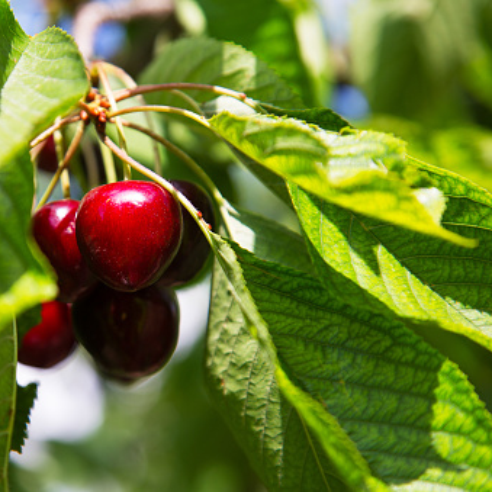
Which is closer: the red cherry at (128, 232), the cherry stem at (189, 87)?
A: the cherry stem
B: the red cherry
B
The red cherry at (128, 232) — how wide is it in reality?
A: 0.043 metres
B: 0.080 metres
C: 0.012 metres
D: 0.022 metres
D
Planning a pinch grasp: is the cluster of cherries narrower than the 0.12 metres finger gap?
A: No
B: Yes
B
